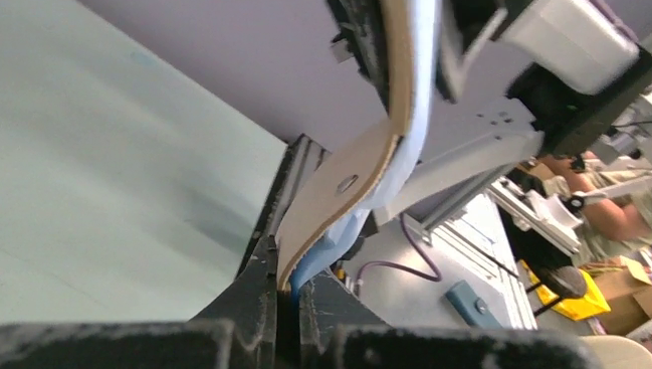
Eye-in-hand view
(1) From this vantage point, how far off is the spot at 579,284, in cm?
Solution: 161.6 cm
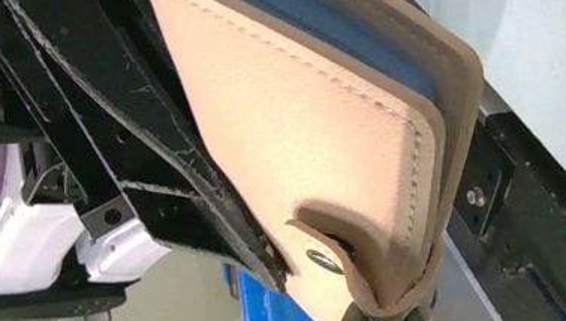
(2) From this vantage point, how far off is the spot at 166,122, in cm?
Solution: 18.8 cm
